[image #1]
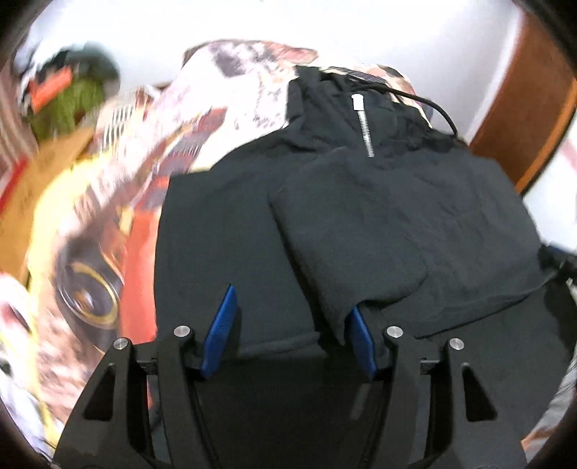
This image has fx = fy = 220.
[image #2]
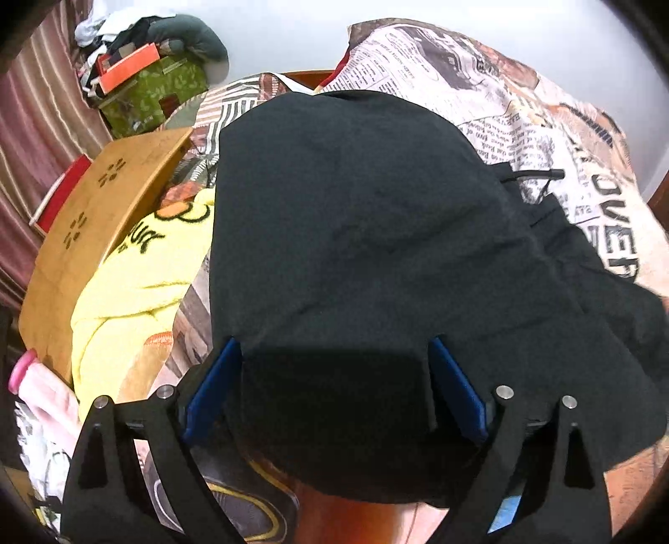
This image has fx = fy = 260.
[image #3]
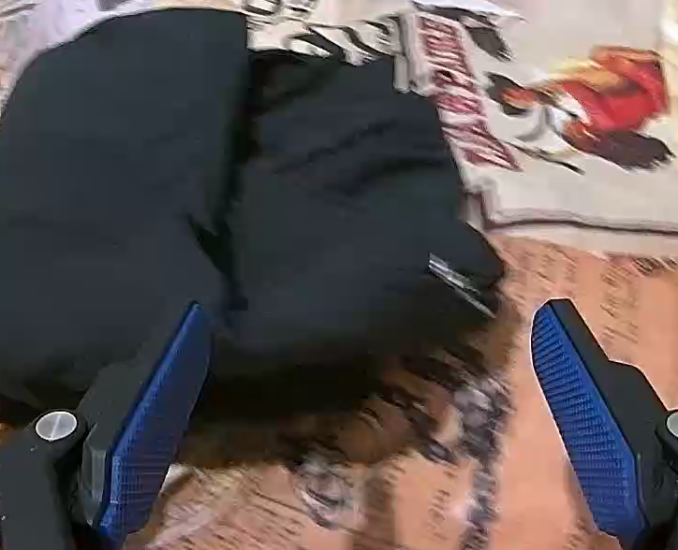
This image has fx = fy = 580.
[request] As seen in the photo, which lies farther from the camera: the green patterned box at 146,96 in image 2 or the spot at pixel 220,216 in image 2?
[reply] The green patterned box at 146,96 in image 2.
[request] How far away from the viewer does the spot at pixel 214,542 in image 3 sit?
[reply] Approximately 0.210 metres.
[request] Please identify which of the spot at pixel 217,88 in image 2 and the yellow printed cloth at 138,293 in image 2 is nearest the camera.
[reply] The yellow printed cloth at 138,293 in image 2.
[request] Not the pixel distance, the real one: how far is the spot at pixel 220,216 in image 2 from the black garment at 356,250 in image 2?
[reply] Approximately 0.079 metres.
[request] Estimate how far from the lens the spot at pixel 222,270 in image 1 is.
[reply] Approximately 0.179 metres.
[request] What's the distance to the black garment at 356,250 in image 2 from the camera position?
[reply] Approximately 0.121 metres.
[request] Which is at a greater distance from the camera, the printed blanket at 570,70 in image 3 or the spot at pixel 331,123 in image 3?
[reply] The printed blanket at 570,70 in image 3.
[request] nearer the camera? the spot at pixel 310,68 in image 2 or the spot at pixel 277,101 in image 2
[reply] The spot at pixel 277,101 in image 2.
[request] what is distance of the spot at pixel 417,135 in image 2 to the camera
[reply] Approximately 0.146 metres.
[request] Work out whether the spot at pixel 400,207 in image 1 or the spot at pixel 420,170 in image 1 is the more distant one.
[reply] The spot at pixel 420,170 in image 1.
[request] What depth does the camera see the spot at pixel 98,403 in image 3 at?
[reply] Approximately 0.086 metres.
